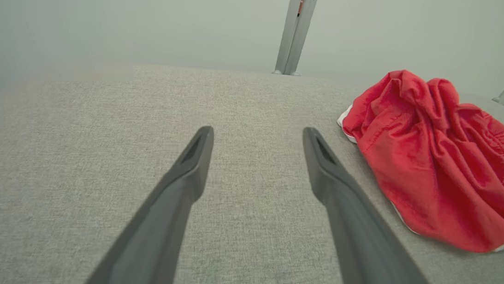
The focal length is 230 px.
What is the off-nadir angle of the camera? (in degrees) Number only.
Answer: 45
